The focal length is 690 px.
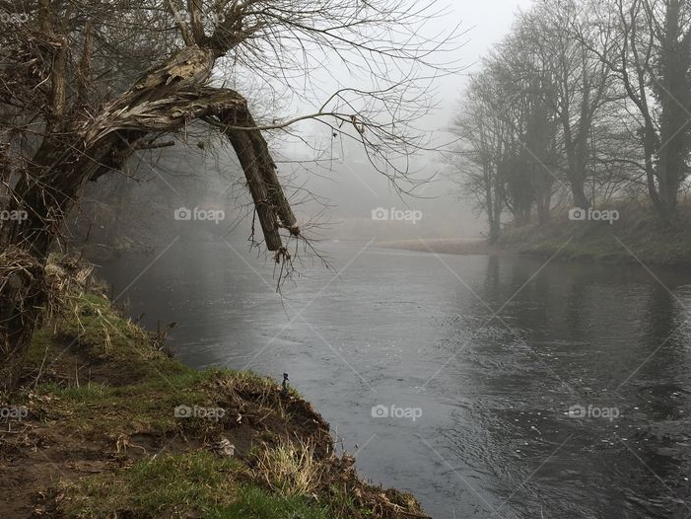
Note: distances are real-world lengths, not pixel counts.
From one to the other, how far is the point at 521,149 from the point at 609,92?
759cm

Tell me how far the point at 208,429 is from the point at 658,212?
31.8m

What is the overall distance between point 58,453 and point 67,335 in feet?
14.7

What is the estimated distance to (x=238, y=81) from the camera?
58.3ft

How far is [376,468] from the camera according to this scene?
810 cm

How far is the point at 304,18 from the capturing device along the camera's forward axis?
29.4ft

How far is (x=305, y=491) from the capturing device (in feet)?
18.7

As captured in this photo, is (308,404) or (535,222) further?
(535,222)

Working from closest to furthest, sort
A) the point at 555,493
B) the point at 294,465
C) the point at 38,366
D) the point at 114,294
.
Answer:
the point at 294,465 → the point at 555,493 → the point at 38,366 → the point at 114,294

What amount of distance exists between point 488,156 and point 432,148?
4272cm

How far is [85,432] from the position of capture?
673 cm

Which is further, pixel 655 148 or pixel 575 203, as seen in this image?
pixel 575 203

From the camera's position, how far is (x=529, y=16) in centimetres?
4252

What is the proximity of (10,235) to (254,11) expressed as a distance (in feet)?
13.1

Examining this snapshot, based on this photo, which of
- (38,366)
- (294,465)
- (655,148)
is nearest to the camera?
(294,465)

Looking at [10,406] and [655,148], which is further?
[655,148]

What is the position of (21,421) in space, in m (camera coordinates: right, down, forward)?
(-3.14, 1.58, 6.78)

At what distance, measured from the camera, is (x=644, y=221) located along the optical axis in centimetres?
3612

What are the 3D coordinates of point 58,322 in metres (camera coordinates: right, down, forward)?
(-3.39, 0.74, 8.29)

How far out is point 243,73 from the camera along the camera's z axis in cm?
1470

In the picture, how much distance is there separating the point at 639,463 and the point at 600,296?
14.7 meters

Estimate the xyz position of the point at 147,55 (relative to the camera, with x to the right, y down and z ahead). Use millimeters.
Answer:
(-3513, -3618, 12478)

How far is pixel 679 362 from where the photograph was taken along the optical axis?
1287 cm
